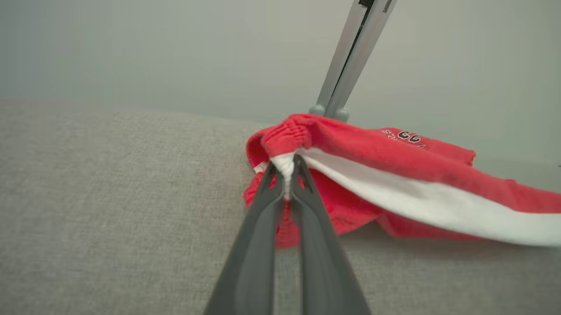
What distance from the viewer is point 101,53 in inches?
17.34

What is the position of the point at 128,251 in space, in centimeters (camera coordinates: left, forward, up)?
(9.2, 12.5, -6.1)

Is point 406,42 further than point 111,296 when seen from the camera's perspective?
Yes

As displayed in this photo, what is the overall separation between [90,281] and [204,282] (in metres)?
0.06

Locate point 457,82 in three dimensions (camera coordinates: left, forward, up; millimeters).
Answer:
(-422, 501, 163)

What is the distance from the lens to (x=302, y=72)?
48.1cm

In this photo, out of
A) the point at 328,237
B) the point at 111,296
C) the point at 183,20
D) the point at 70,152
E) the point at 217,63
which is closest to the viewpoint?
the point at 328,237

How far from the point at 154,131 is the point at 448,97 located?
2.115ft

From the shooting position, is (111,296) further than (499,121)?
No

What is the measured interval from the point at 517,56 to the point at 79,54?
0.97 m

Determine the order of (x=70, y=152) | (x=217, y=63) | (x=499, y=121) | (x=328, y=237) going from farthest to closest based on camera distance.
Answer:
(x=499, y=121), (x=217, y=63), (x=70, y=152), (x=328, y=237)

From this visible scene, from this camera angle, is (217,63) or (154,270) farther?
(217,63)

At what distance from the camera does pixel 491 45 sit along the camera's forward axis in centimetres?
43.8

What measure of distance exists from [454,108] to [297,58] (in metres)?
0.44

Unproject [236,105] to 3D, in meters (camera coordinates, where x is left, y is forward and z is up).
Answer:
(0.113, 0.539, 0.113)

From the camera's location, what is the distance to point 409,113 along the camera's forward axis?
0.56 meters

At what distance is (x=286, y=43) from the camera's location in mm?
435

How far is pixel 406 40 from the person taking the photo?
434mm

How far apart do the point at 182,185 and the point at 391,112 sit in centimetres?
55.8

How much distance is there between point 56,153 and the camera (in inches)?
6.43

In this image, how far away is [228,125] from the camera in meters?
0.23

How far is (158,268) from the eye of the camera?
0.400ft

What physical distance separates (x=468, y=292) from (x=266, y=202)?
180mm
